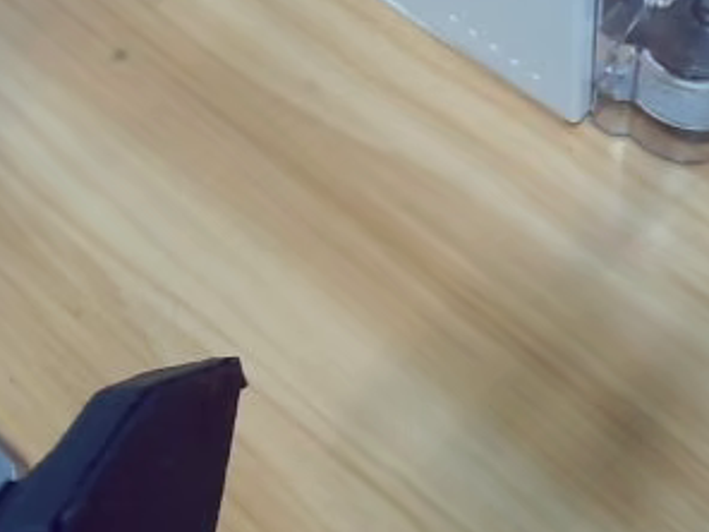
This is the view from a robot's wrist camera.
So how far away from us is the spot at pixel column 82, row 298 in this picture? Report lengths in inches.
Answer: 14.2 inches
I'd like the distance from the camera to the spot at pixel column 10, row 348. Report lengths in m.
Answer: 0.359 meters
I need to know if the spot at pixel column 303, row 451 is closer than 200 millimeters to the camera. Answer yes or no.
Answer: no
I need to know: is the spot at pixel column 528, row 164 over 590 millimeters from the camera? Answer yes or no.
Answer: no
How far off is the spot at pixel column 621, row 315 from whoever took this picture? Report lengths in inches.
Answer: 11.3 inches
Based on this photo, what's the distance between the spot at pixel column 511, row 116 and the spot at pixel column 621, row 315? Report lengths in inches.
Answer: 4.3 inches
